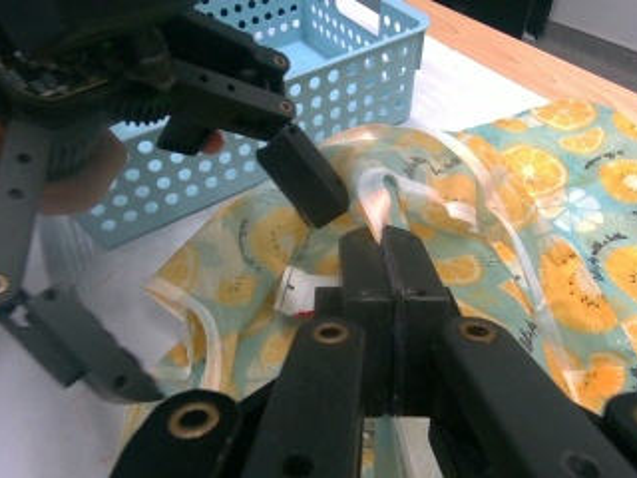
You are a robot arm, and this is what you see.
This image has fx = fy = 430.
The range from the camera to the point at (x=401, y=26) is 33.3 centimetres.
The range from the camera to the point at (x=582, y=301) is 22.3 centimetres.
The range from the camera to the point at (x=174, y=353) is 24.8 centimetres.
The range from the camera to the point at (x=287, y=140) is 16.4 centimetres.
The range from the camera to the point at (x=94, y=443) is 22.5 centimetres.
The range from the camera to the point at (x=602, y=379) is 20.2 centimetres.
